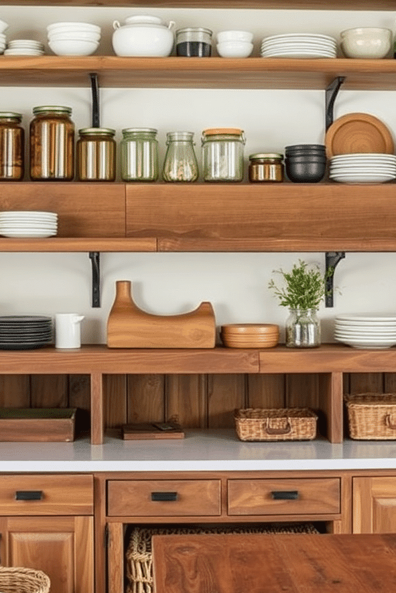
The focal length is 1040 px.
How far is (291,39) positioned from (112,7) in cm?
71

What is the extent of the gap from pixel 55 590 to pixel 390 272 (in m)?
1.68

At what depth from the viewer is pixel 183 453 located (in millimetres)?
3457

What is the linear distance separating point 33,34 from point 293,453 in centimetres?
181

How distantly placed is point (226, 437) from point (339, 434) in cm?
41

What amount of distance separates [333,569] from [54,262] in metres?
2.21

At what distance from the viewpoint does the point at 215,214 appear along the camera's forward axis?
3.72 m

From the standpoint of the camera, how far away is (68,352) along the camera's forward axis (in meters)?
3.58

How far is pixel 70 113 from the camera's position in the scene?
147 inches

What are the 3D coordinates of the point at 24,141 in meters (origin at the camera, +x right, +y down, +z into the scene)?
(-0.63, -0.57, 3.77)

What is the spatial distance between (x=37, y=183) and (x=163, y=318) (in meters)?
0.66

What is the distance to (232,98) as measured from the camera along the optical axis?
3.87m

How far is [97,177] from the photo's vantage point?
368 cm

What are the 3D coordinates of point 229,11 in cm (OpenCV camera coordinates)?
(12, -107, 386)

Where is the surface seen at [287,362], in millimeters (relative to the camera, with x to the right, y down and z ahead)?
(309, 227, 3571)

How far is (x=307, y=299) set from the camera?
3668 millimetres

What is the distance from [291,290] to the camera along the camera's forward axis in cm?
369

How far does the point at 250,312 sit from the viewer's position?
3.91 meters
